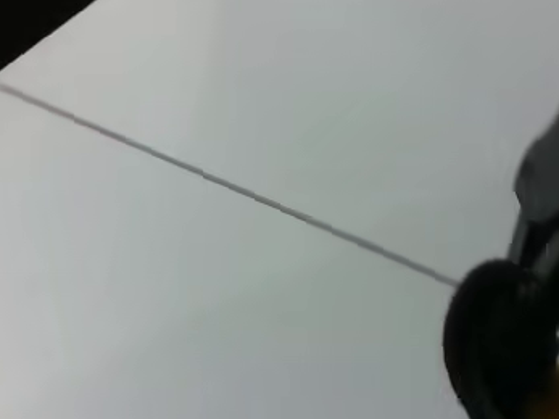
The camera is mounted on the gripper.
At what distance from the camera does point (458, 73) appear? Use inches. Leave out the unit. 31.2
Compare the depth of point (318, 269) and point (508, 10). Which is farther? point (508, 10)
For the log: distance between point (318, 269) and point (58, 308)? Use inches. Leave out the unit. 7.5
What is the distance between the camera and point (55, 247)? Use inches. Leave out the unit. 29.6
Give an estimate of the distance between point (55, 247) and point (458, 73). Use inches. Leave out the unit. 13.6
